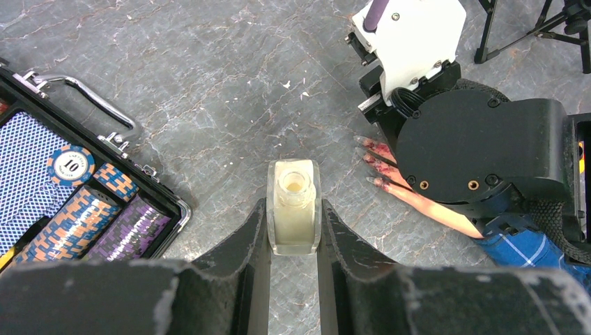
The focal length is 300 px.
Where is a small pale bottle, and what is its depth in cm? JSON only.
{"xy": [294, 202], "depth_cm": 12.0}
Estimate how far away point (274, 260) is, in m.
0.338
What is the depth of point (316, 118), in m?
0.372
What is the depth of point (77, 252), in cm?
26.9
